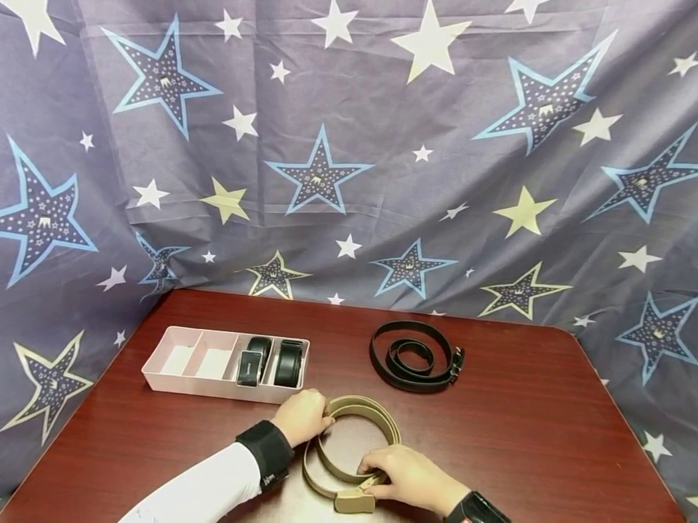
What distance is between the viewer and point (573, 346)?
84.8 centimetres

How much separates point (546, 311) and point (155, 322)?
90.7 cm

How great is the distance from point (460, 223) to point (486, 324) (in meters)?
0.32

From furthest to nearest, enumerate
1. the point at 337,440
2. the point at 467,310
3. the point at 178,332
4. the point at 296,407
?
the point at 467,310 → the point at 178,332 → the point at 337,440 → the point at 296,407

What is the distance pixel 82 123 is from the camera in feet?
1.70

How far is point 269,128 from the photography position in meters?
0.60

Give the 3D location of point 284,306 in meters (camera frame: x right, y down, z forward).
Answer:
(-0.163, 0.127, 0.884)

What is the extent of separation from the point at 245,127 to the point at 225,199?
6.86 inches

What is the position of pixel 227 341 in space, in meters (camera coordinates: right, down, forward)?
(-0.252, 0.184, 0.719)

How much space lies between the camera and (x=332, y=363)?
75.1 centimetres

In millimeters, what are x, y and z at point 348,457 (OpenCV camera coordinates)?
(-2, 353, 576)

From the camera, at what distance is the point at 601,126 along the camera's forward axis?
0.60 metres

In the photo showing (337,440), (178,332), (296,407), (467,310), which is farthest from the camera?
(467,310)

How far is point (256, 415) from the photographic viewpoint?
2.059ft

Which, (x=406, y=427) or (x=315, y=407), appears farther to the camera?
(x=406, y=427)

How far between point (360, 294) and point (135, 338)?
0.53 meters

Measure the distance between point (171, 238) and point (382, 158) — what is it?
495mm

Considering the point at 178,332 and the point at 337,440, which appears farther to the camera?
the point at 178,332

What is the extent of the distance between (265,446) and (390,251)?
495mm

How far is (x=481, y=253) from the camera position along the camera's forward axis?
76.5 cm

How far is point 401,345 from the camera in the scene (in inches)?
30.06

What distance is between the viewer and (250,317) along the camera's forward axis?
0.84 meters
